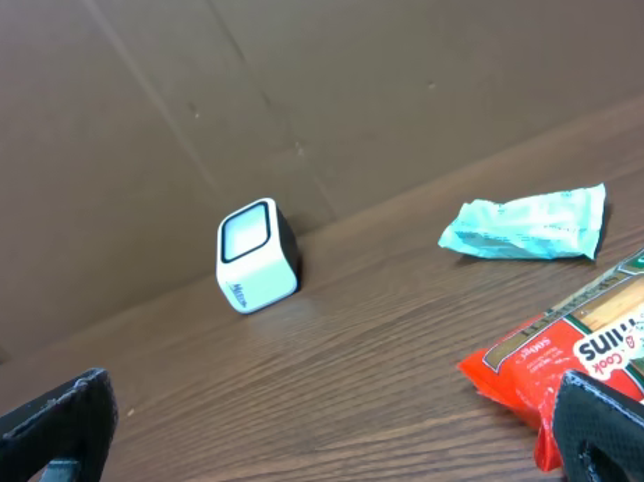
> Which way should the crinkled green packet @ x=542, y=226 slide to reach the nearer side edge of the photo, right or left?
Right
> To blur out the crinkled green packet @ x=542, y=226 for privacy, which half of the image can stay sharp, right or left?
Left
